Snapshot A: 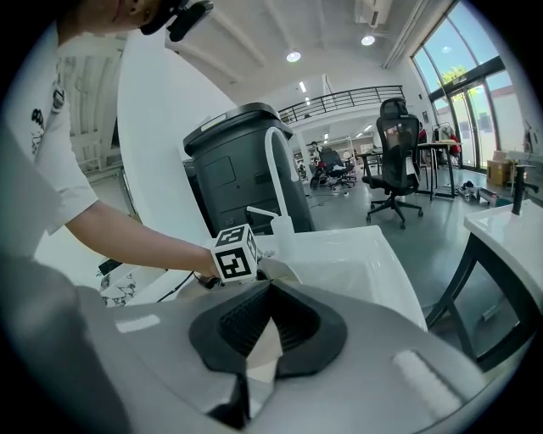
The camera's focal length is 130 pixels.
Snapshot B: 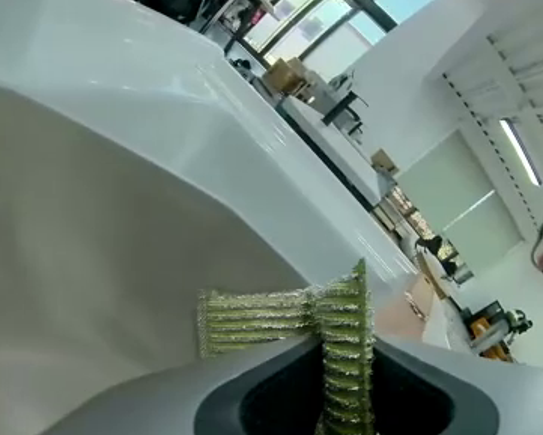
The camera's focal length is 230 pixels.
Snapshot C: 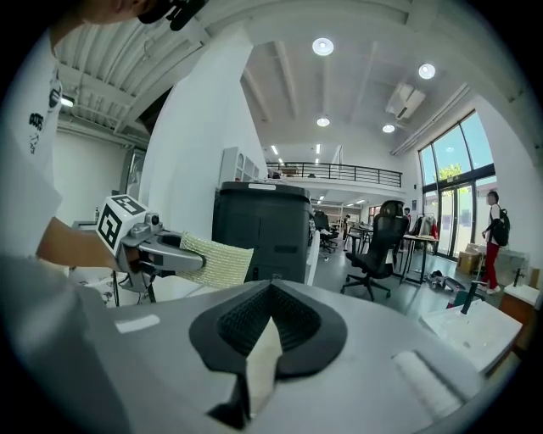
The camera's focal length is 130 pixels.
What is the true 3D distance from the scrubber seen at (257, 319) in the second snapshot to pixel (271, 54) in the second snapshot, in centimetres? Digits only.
530.6

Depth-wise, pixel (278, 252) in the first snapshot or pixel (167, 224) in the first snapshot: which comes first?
pixel (278, 252) in the first snapshot

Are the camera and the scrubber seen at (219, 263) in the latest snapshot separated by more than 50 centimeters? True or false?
False.

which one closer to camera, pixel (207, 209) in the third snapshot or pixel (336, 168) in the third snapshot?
pixel (207, 209) in the third snapshot

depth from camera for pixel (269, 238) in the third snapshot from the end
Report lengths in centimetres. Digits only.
45.9

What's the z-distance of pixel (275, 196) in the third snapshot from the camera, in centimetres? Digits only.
62.5

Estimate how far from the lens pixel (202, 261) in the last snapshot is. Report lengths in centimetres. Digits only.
17.8

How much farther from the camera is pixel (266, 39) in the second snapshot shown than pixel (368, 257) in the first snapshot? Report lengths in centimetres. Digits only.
388.4

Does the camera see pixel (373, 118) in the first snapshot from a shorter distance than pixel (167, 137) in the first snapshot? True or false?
False.

